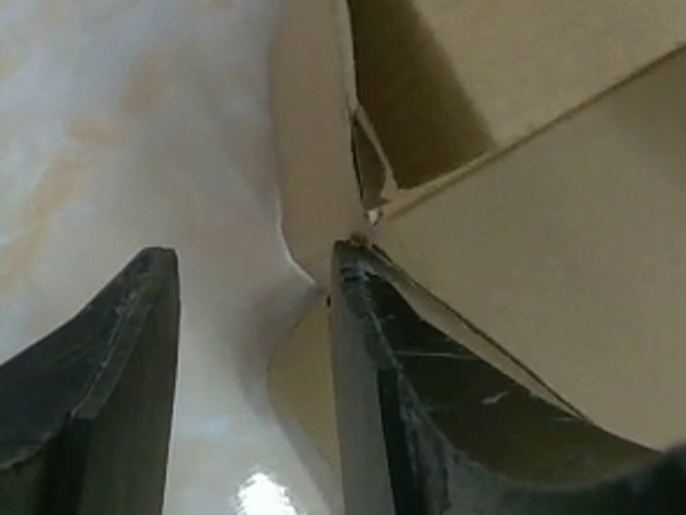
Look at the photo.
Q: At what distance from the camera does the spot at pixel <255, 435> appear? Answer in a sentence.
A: The spot at pixel <255, 435> has a depth from the camera of 221 mm.
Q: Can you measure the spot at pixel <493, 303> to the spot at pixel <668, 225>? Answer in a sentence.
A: The straight-line distance between the spot at pixel <493, 303> and the spot at pixel <668, 225> is 51 mm.
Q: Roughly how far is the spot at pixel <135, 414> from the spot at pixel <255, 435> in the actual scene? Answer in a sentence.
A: The estimated distance from the spot at pixel <255, 435> to the spot at pixel <135, 414> is 132 mm.
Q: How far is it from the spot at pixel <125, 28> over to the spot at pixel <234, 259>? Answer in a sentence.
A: A straight line from the spot at pixel <125, 28> to the spot at pixel <234, 259> would be 63 mm long.
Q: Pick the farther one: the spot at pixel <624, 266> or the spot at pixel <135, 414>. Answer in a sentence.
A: Depth comparison of the spot at pixel <624, 266> and the spot at pixel <135, 414>: the farther is the spot at pixel <624, 266>.
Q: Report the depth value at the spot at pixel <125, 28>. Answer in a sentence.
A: The picture puts the spot at pixel <125, 28> at a depth of 215 mm.
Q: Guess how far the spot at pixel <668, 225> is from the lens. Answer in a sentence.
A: The picture puts the spot at pixel <668, 225> at a depth of 242 mm.
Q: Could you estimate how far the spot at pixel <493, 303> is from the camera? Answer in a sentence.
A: Judging by eye, the spot at pixel <493, 303> is 232 mm from the camera.
